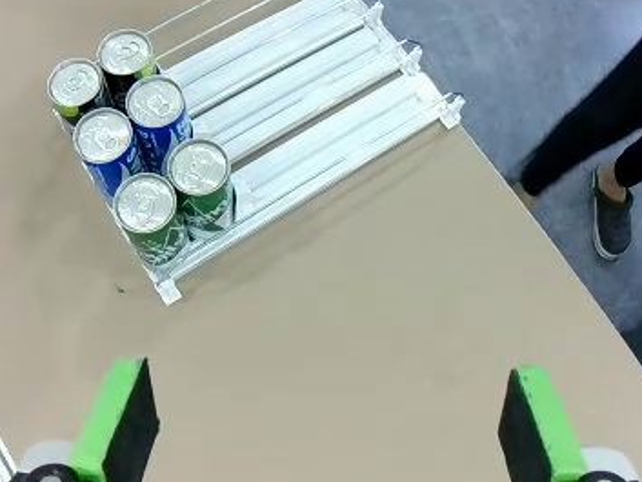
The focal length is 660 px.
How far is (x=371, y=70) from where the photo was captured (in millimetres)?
725

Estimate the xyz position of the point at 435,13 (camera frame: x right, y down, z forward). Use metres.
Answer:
(0.341, -0.668, 1.832)

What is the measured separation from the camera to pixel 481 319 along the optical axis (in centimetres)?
66.0

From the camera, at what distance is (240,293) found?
0.645 m

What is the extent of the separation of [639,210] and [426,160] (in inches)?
51.54

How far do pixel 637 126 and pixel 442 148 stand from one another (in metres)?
0.790

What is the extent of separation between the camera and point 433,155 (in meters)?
0.707

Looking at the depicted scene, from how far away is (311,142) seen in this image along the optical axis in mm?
692

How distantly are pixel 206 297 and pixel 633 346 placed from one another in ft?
4.072

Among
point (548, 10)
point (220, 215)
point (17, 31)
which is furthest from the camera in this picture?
point (548, 10)

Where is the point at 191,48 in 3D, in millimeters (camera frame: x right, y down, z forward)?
(-149, -220, 719)

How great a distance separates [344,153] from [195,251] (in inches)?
7.43

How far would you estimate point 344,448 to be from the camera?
0.612 meters

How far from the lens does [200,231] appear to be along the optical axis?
0.614 metres

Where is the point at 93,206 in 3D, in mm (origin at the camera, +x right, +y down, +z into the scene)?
(-238, -34, 656)

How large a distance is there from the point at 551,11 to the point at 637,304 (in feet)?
3.066

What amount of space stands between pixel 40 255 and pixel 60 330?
82 mm

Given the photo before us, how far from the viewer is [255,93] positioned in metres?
0.703

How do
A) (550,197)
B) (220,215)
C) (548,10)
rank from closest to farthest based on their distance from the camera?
(220,215)
(550,197)
(548,10)

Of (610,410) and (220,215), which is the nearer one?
(220,215)

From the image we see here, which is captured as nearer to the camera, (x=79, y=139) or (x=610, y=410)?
(x=79, y=139)

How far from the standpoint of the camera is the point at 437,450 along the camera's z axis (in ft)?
2.032

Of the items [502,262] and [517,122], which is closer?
[502,262]
